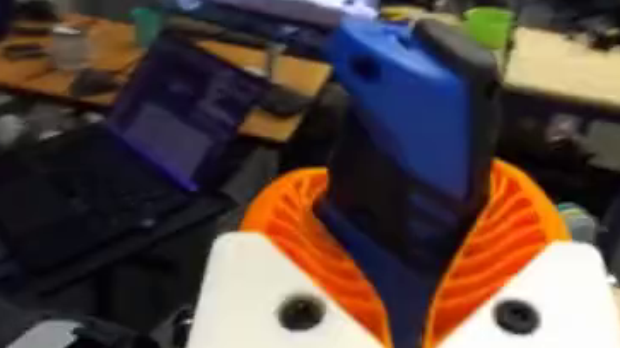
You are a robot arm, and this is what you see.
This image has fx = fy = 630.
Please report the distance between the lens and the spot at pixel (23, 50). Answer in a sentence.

Relative to the camera, the spot at pixel (23, 50) sits at a depth of 209.2 centimetres.

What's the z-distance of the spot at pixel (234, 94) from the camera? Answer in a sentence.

The spot at pixel (234, 94) lies at roughly 109.7 centimetres from the camera.

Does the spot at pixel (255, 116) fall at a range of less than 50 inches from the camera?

No.

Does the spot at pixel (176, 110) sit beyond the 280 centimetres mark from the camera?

No.

